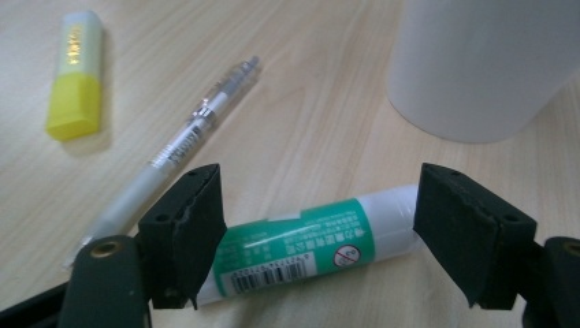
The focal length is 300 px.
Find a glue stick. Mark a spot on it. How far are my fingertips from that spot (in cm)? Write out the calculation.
Where the fingertips would meet: at (317, 181), depth ≈ 11.2 cm
Glue stick: at (346, 234), depth ≈ 10.5 cm
Forward = object depth − fingertip depth = 10.5 − 11.2 = -0.7 cm
Right of the fingertips ≈ 1.0 cm
Down from the fingertips ≈ 1.8 cm
Straight-line distance = √(forward² + right² + down²) = √((-0.7)² + 1.0² + 1.8²) = 2.2 cm
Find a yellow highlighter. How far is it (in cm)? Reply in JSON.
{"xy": [73, 120], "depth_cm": 15.9}
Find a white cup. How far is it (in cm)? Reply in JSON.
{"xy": [486, 53], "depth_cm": 11.6}
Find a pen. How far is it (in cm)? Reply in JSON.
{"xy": [114, 222], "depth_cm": 12.8}
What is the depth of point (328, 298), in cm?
11.6
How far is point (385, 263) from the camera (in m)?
0.122
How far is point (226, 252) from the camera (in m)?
0.102
